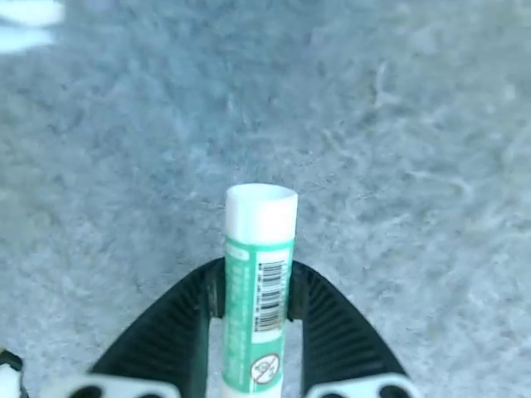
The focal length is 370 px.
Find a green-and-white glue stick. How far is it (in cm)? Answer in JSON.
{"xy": [259, 240], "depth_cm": 11.2}
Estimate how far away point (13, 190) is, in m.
0.166
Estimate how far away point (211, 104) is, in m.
0.149
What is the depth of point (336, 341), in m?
0.092
